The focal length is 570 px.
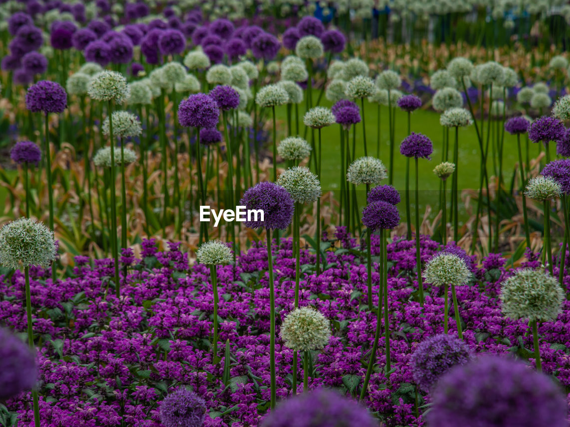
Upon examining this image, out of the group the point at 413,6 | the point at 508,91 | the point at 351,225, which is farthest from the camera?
the point at 413,6

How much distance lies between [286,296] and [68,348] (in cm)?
107

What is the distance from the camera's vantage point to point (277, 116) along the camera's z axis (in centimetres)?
946

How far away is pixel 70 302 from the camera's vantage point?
9.67 ft

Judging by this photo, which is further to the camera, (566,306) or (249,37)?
(249,37)

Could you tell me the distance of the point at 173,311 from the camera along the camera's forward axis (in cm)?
258

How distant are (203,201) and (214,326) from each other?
1.06 m

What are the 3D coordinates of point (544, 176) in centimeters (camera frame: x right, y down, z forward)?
(116, -17, 257)

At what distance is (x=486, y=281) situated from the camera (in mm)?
3086

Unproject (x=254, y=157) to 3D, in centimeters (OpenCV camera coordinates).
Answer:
(-39, -70, 716)

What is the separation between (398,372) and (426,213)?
9.03 ft

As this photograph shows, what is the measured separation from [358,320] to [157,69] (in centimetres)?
276

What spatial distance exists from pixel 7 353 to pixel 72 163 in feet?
16.0

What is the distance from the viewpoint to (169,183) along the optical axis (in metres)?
5.62

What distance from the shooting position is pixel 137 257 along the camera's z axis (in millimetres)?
4275

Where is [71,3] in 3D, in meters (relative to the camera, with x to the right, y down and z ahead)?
(-4.37, -4.31, 11.72)

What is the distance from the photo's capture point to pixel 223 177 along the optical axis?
18.5 ft

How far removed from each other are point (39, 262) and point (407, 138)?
188 cm

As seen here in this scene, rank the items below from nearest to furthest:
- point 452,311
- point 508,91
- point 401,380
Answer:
point 401,380 → point 452,311 → point 508,91

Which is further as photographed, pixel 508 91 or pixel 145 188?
pixel 508 91

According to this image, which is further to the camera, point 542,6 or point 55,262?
point 542,6

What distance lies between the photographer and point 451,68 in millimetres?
4281

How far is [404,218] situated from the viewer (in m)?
5.27
